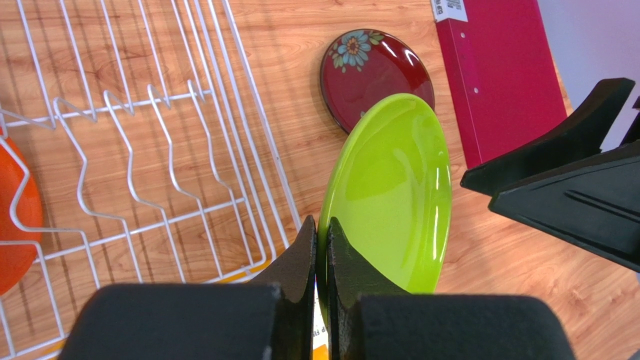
Q: Work out which of the spot at (361, 166) and the spot at (211, 181) is closer to the camera.
Options: the spot at (211, 181) | the spot at (361, 166)
A: the spot at (361, 166)
Q: Give me the depth of the spot at (450, 259).
Options: 410 millimeters | 113 millimeters | 215 millimeters | 60 millimeters
A: 410 millimeters
Q: How far into the scene is the spot at (221, 278), counting from the camera?
Options: 1303 millimeters | 287 millimeters | 476 millimeters | 787 millimeters
A: 287 millimeters
Q: The spot at (26, 15) is less than 100 millimeters from camera, true?
Options: No | Yes
A: No
